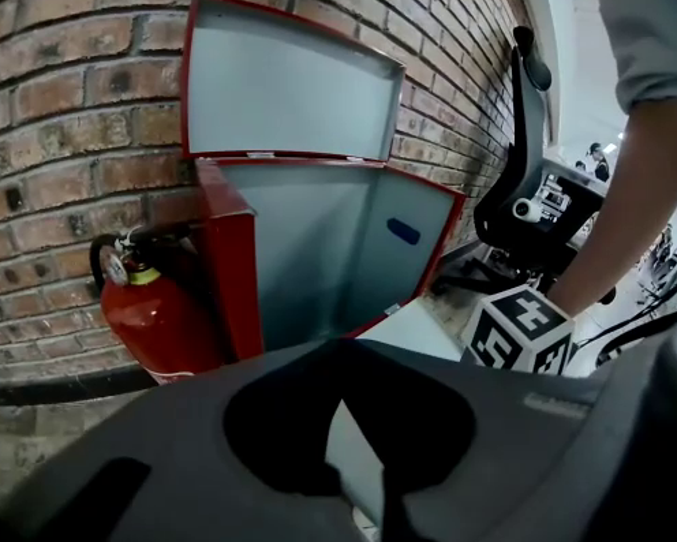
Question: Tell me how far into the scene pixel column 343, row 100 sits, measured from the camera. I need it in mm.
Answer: 269 millimeters

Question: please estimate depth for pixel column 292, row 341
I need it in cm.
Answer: 57.3 centimeters

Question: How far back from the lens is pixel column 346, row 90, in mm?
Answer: 263 millimeters

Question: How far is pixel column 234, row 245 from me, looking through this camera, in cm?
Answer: 10.4 centimeters

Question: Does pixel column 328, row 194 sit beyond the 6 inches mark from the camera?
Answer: yes

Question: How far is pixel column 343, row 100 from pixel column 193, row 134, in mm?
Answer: 238 millimeters

